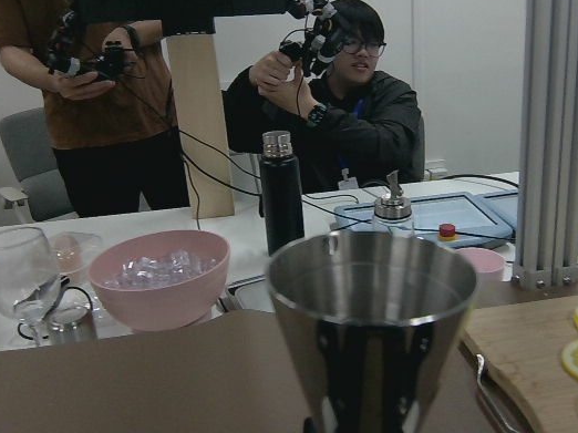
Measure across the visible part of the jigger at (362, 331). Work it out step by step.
Physical span: about 7.5 cm
Edge pixels: (282, 331), (458, 331)
Span in pixels = 458 - 282 = 176 px
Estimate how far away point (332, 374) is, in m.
0.21
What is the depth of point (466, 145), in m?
2.72
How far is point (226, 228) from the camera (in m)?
1.08
